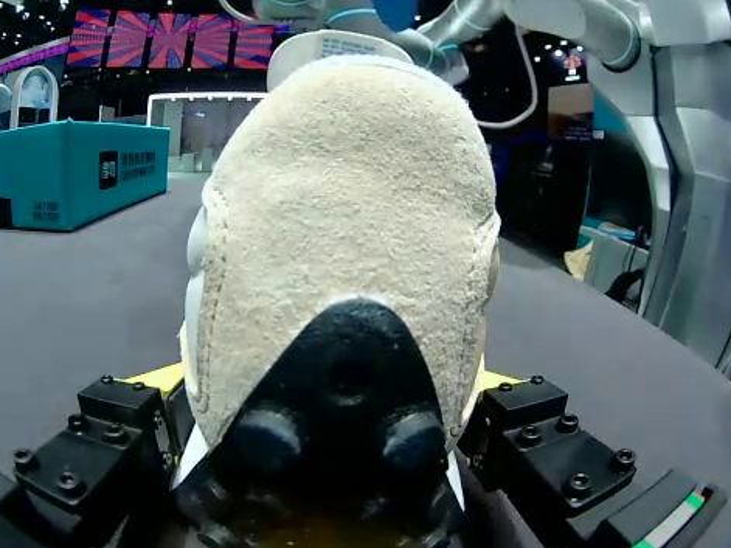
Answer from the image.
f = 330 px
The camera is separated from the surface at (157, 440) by 6.5 centimetres.
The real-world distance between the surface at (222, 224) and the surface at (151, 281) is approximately 20.8 centimetres.
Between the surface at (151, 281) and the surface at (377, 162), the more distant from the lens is the surface at (151, 281).
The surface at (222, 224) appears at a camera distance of 6.1 centimetres.
